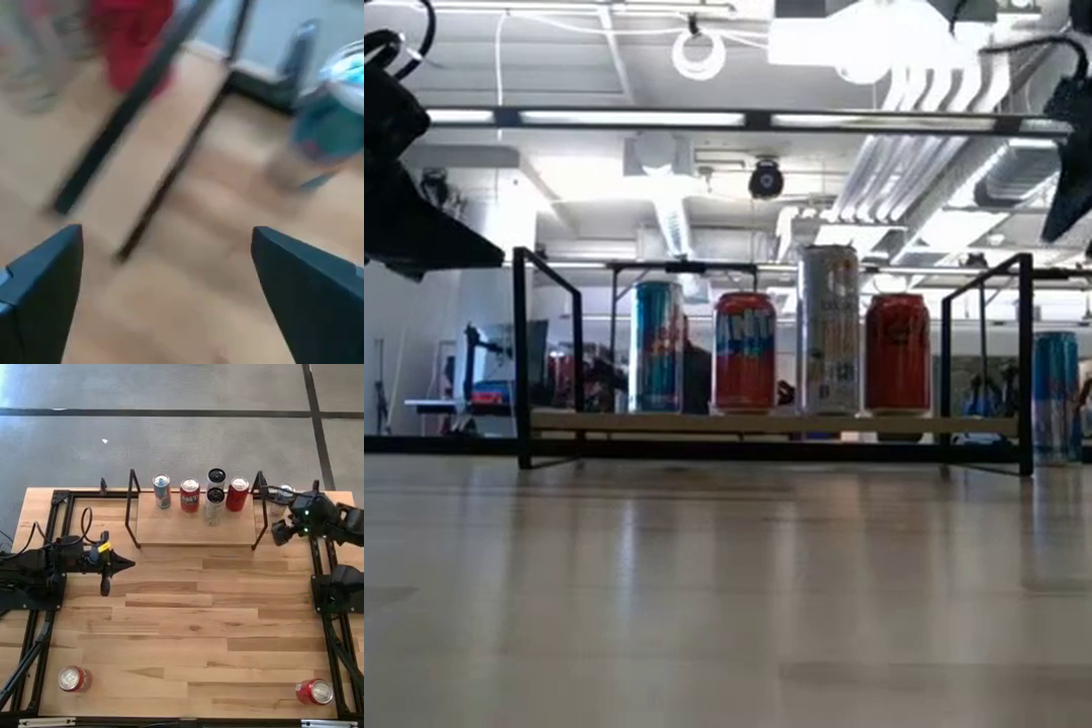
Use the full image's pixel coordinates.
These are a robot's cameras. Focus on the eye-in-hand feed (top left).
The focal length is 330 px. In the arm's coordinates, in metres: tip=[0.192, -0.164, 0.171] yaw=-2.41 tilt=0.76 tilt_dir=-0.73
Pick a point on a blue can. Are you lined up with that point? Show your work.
Blue can: pixel (350, 111)
Where the gripper would land if it went straight down: (179, 287)
Error right in the picture ≈ 0.101 m
Error up in the picture ≈ 0.085 m
Picture right, in the arm's axes = (cos(yaw), sin(yaw)) = (cos(-2.41), sin(-2.41)) = (-0.744, -0.668)
Picture up, in the arm's axes = (-sin(yaw), cos(yaw)) = (0.668, -0.744)
Move = error right × picture right + error up × picture up = 0.101 × (-0.744, -0.668) + 0.085 × (0.668, -0.744) = (-0.018, -0.131) m
Target = tip + move = (0.192, -0.164) + (-0.018, -0.131) = (0.174, -0.295) m
Length of the move = √((-0.018)² + (-0.131)²) = 0.132 m
Lined up (within 0.02 m)? 0.132 ≥ 0.02, so no
